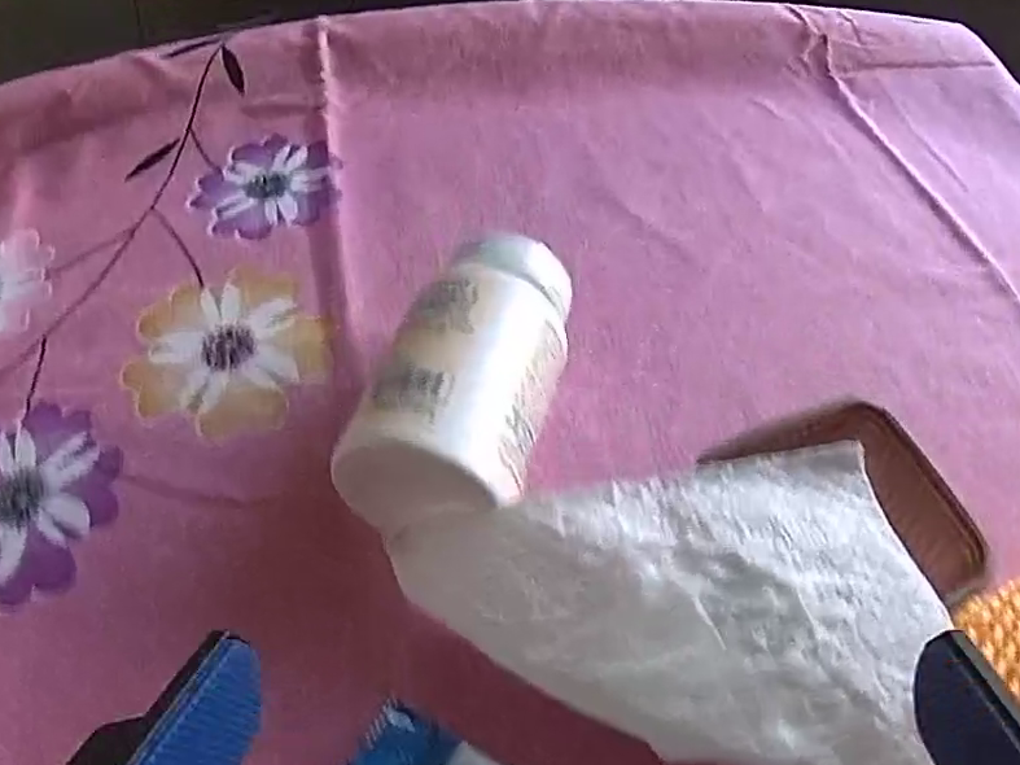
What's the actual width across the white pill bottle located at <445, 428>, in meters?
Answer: 0.042 m
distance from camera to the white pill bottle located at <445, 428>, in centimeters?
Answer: 17.7 cm
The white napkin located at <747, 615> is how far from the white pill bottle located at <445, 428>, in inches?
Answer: 3.1 in
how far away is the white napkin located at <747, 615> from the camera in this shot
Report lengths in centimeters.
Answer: 17.4 cm
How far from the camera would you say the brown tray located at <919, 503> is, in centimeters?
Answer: 20.6 cm
